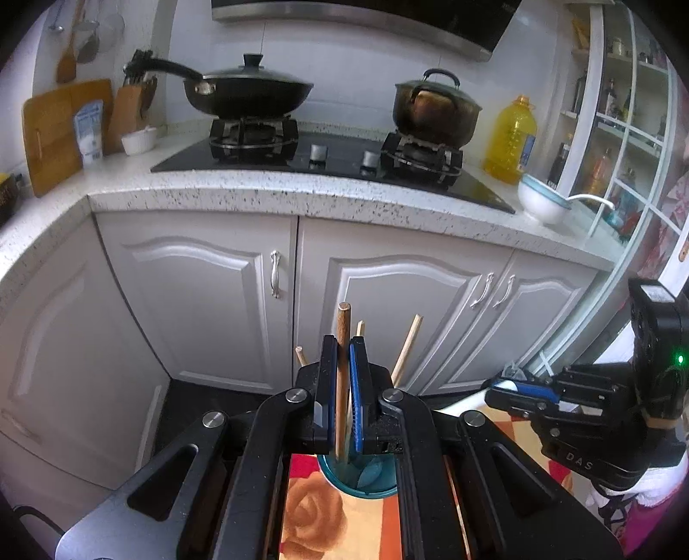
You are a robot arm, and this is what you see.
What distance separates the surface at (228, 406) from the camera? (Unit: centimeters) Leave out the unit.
77.4
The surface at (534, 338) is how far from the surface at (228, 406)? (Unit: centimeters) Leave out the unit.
106.8
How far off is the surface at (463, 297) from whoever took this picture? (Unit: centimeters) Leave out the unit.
55.6
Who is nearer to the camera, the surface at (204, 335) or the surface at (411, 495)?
surface at (411, 495)
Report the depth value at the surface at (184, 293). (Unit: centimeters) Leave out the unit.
50.5
